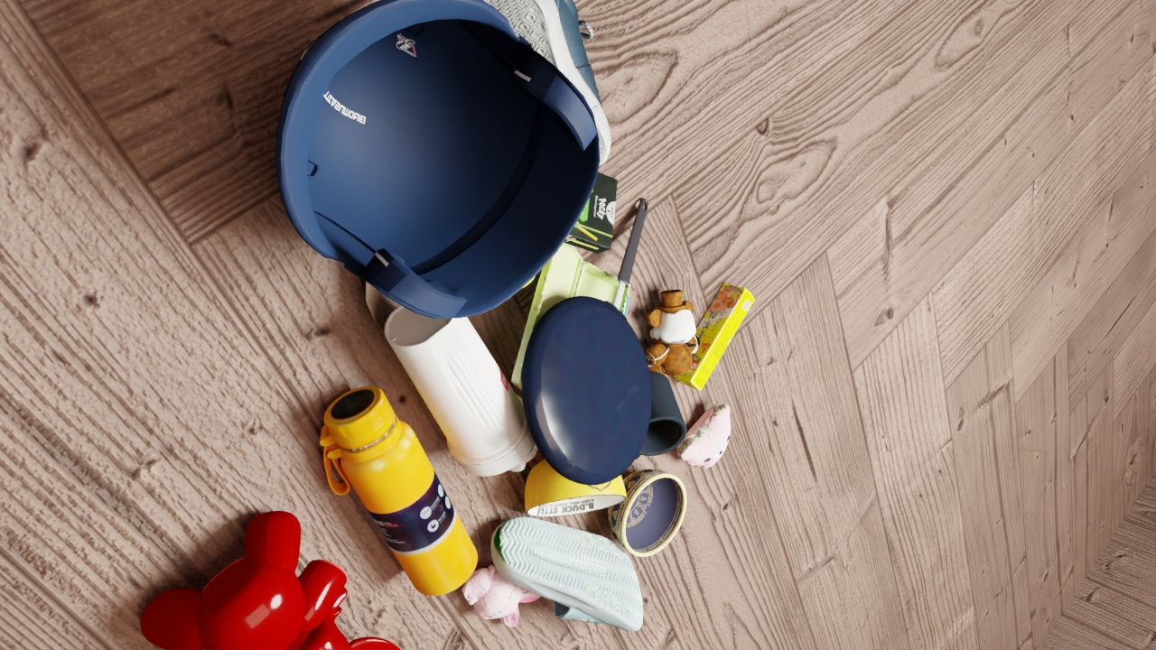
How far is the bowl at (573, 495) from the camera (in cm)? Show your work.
Edges: (524, 489), (626, 490)
Actual size ≈ 11.9 cm
Size in the image = √((626 - 524)² + (490 - 489)²) = 102 px
Focal length ≈ 830 px
Distance = focal length × actual size / size in the image = 830 × 11.9 / 102 = 96.8 cm
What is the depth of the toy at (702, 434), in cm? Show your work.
Edges: (727, 404), (691, 466)
Actual size ≈ 9.8 cm
Size in the image = √((727 - 691)² + (466 - 404)²) = 72 px
Distance = focal length × actual size / size in the image = 830 × 9.8 / 72 = 113.0 cm
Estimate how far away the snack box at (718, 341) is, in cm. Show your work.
Edges: (741, 287), (684, 384)
Actual size ≈ 15.0 cm
Size in the image = √((741 - 684)² + (384 - 287)²) = 113 px
Distance = focal length × actual size / size in the image = 830 × 15.0 / 113 = 110.2 cm
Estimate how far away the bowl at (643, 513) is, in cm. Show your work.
Edges: (647, 470), (647, 556)
Actual size ≈ 11.3 cm
Size in the image = 556 - 470 = 86 px
Distance = focal length × actual size / size in the image = 830 × 11.3 / 86 = 109.1 cm
